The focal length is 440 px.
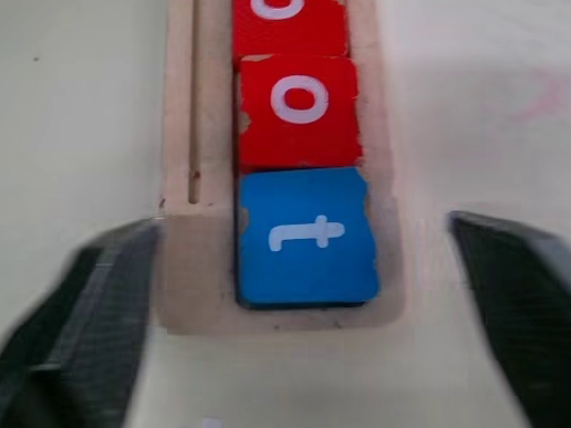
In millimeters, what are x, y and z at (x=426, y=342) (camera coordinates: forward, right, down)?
(105, 34, 30)

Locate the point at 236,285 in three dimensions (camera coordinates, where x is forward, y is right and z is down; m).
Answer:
(0.102, -0.012, 0.017)

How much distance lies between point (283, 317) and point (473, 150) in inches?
2.79

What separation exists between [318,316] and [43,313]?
60mm

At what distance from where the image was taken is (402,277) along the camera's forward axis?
0.344 feet

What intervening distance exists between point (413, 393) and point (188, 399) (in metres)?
0.05

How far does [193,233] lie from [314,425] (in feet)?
0.17

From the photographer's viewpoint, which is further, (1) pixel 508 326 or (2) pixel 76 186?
(2) pixel 76 186

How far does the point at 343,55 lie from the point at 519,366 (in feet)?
0.27

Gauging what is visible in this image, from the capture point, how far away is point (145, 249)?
8.7 centimetres

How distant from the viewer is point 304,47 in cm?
11.4

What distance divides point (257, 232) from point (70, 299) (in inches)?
1.82

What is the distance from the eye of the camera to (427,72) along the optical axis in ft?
0.42

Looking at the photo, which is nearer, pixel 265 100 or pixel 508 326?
pixel 508 326

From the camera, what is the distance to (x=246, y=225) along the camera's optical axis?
0.10 meters

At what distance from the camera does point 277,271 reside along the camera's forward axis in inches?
3.87

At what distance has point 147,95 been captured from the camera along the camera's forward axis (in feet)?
0.39

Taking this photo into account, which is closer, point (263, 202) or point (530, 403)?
point (530, 403)

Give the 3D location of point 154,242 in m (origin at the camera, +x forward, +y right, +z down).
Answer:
(0.094, -0.028, 0.006)

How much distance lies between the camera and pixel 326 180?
0.343 feet

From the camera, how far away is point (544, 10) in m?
0.14
